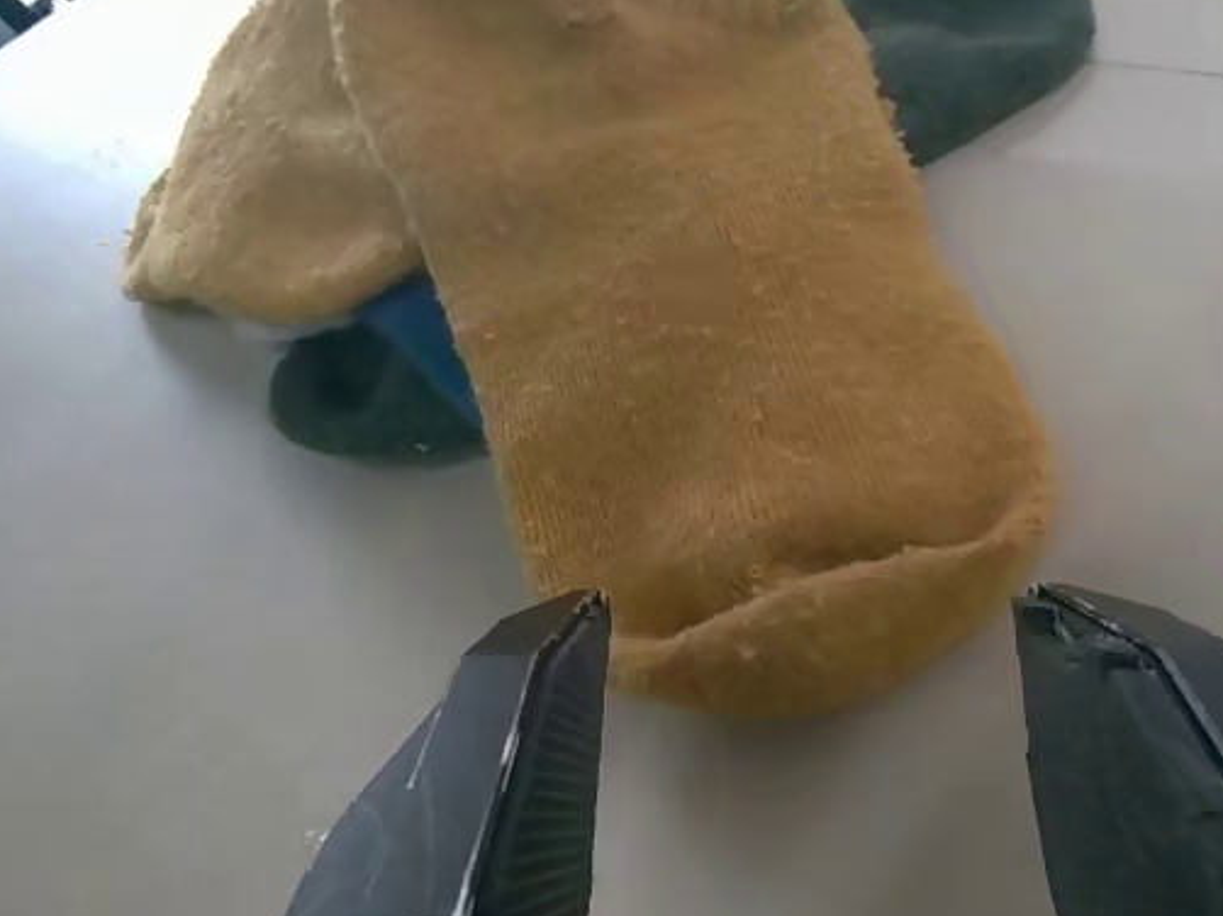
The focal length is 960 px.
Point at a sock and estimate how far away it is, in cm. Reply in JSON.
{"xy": [763, 427], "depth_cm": 12.4}
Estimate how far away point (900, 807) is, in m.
0.104
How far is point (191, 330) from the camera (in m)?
0.239
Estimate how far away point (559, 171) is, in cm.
15.5
